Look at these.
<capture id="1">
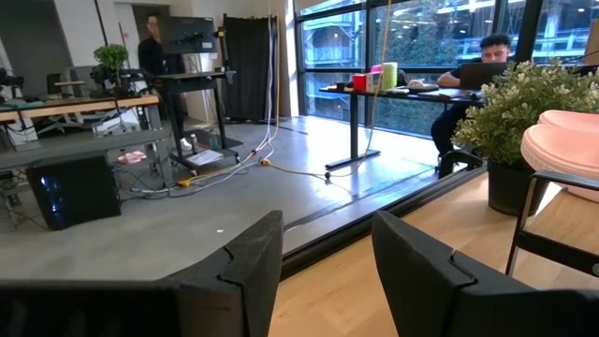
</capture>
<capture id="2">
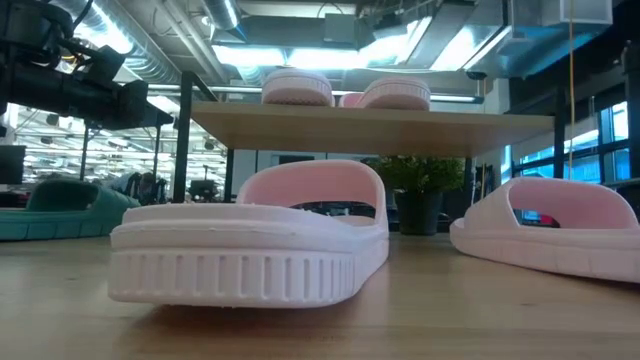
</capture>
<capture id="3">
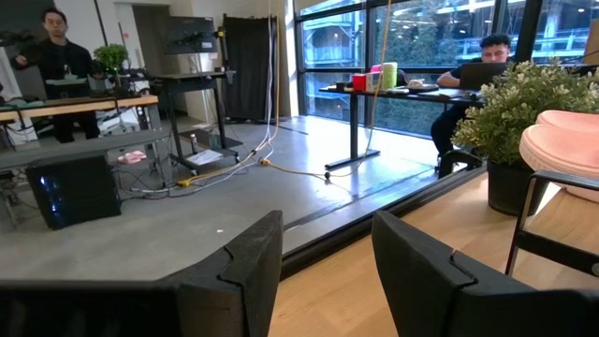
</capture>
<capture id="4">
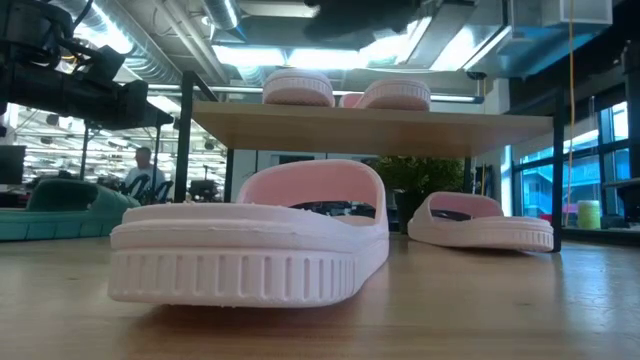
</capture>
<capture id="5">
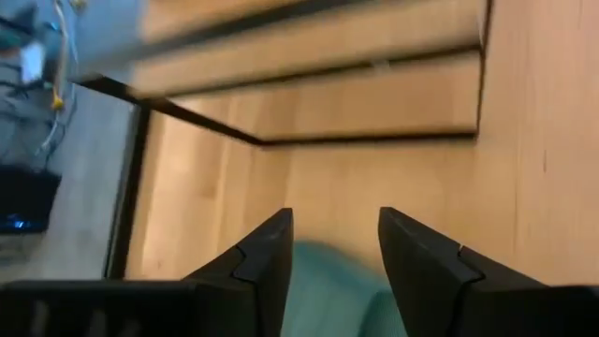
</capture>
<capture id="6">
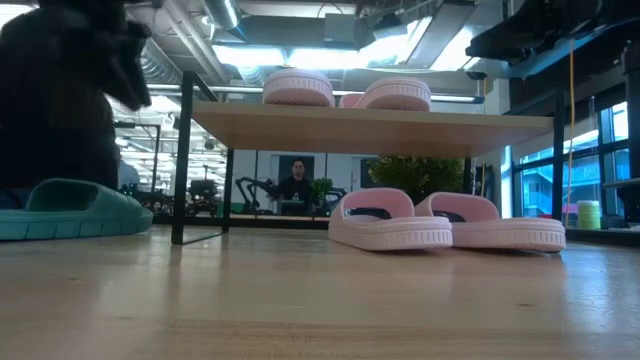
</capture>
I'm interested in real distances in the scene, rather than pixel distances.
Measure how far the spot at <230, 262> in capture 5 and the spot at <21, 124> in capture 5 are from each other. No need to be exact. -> 3.4 m
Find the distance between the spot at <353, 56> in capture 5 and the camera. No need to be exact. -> 0.3 m
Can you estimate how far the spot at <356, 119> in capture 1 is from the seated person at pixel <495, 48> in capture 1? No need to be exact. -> 1.3 m
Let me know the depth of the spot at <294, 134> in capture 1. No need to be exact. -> 4.3 m
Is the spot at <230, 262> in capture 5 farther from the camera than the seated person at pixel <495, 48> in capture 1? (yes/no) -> No
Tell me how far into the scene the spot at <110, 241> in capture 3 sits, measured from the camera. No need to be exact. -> 2.0 m
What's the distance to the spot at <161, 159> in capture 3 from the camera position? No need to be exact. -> 2.9 m
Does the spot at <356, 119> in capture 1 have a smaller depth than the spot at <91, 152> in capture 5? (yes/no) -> No
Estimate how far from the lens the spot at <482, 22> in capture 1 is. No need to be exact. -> 2.9 m
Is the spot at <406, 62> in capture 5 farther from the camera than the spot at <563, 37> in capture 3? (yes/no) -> No
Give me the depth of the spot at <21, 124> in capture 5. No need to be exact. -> 2.5 m
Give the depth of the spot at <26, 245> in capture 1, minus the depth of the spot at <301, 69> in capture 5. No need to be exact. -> 1.7 m
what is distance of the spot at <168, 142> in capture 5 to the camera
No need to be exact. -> 0.4 m
